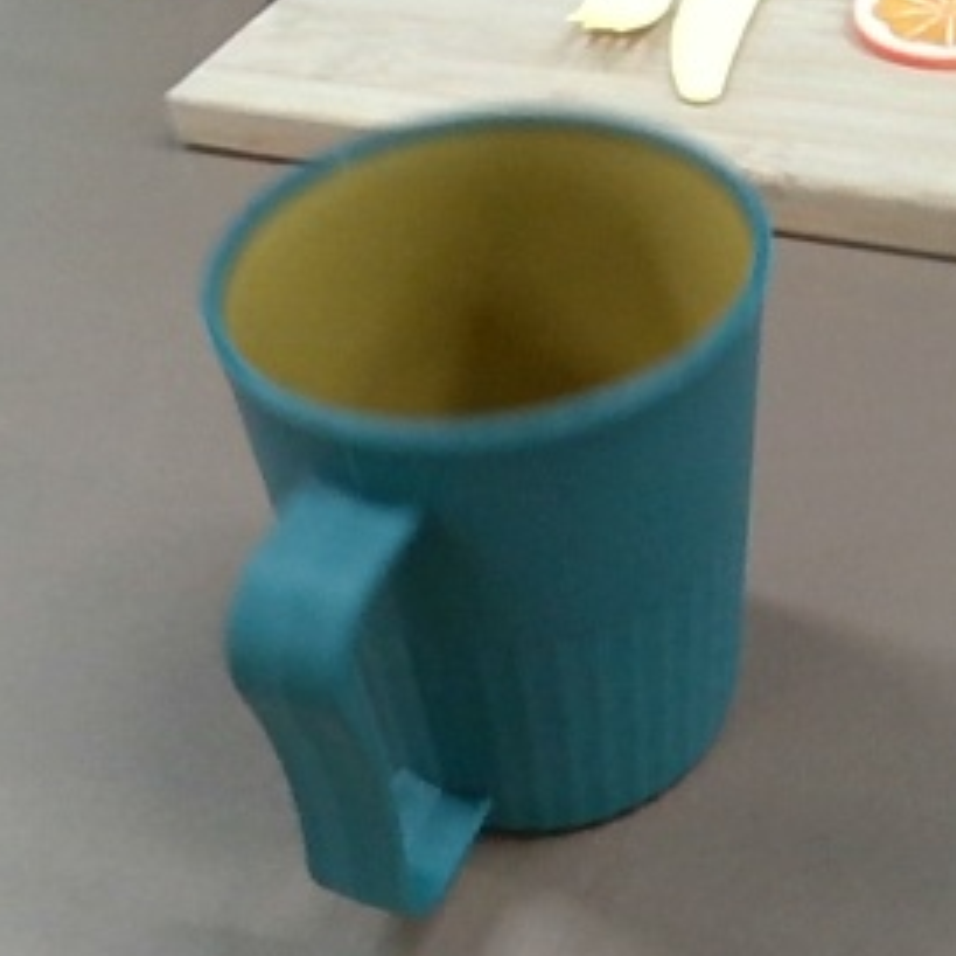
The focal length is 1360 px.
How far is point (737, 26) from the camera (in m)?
0.411
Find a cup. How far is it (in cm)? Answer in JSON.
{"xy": [506, 513], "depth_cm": 17.9}
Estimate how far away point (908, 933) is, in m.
0.223
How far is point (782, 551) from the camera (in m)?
0.285
